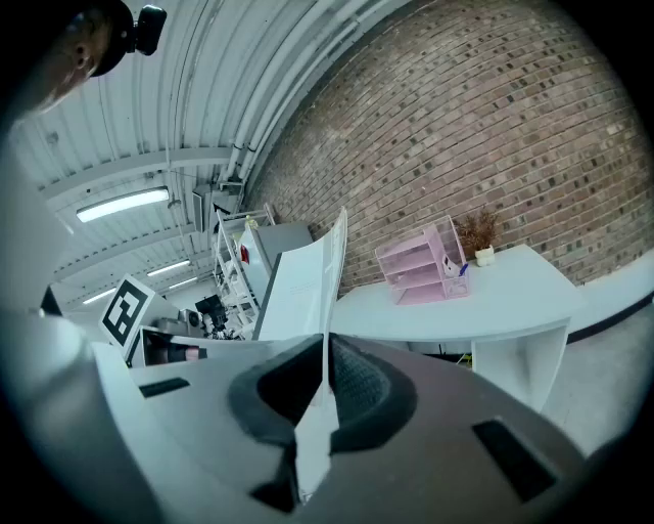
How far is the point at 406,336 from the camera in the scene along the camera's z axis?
1.492 ft

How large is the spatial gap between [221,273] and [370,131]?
11.465 feet

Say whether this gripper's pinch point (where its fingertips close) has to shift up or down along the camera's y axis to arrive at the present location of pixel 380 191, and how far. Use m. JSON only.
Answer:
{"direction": "up", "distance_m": 0.495}

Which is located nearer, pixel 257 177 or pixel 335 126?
pixel 335 126

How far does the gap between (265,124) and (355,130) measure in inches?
35.98

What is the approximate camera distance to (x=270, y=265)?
3.499 feet

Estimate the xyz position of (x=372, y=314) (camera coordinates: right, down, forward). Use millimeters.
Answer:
(233, 274, 718)

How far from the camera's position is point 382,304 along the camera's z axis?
76.2cm

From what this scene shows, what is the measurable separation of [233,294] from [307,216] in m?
1.543

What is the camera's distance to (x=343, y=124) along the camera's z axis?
0.928 m

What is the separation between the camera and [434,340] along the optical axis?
0.373 m

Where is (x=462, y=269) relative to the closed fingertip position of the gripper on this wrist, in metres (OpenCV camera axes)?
(0.510, -0.014, 0.350)

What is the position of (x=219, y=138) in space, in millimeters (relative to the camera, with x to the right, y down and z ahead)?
(-1302, -1478, 1381)

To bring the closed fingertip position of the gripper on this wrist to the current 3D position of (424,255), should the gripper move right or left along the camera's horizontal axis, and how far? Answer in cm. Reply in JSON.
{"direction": "right", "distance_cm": 45.4}

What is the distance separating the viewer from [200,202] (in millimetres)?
1847

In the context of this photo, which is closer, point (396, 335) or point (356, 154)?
point (396, 335)

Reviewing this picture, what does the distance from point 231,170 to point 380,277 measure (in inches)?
78.35

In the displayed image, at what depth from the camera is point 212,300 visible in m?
5.064

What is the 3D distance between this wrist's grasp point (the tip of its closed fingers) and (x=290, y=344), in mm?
23

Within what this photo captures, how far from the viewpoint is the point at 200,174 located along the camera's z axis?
170.7cm

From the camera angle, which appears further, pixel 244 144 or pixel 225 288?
pixel 225 288

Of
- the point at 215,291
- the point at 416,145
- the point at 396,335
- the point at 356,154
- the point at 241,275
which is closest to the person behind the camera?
the point at 396,335

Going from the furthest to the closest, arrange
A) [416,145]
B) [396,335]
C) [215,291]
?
[215,291]
[416,145]
[396,335]

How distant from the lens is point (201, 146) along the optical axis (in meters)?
1.341

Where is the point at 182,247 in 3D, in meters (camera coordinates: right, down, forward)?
(-3.608, -0.301, 3.069)

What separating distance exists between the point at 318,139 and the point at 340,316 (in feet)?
4.533

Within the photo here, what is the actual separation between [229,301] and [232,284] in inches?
44.54
